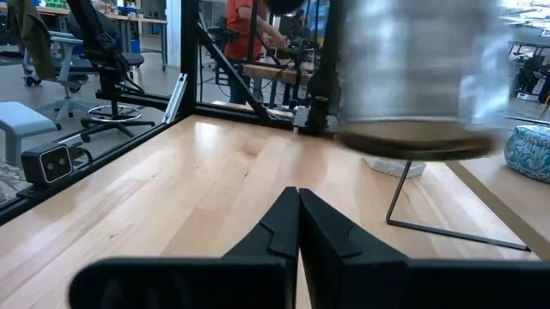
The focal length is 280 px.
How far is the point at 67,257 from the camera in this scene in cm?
28.2

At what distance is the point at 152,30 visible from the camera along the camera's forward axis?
3994mm

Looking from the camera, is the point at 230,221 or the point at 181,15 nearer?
the point at 230,221

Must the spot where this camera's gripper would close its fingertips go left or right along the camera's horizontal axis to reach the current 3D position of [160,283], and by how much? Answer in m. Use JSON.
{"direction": "left", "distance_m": 0.024}

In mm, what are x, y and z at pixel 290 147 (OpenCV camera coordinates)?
(37, -15, 643)

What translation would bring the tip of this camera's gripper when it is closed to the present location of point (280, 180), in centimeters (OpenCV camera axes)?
(0.1, 2.9, 38.2)

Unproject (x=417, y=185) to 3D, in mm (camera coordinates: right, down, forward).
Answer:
(280, 63, 541)

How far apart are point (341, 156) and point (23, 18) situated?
10.466ft

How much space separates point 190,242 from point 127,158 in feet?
0.848

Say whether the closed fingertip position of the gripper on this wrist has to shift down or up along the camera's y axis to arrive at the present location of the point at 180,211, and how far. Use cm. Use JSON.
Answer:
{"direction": "down", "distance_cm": 6.0}

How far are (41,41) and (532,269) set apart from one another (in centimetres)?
347.8

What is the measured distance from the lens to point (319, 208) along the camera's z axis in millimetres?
86

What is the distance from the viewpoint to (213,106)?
2.654 feet

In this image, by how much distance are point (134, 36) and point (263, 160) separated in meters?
4.187

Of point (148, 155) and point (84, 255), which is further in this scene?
point (148, 155)

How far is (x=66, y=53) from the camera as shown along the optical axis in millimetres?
2628

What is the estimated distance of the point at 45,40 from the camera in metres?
2.543

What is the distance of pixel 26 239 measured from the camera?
0.298m

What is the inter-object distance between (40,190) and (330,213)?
0.439 metres

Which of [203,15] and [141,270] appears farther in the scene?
[203,15]

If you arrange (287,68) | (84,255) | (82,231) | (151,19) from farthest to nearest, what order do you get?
(151,19) → (287,68) → (82,231) → (84,255)

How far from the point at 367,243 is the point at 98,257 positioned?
12.38 inches

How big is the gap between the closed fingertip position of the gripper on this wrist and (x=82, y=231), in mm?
321

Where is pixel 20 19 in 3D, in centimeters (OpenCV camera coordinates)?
(-224.0, -118.6, 244.0)

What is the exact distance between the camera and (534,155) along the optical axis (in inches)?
20.48

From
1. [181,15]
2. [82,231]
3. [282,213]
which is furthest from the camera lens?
[181,15]

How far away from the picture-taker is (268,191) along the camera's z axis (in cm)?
45.2
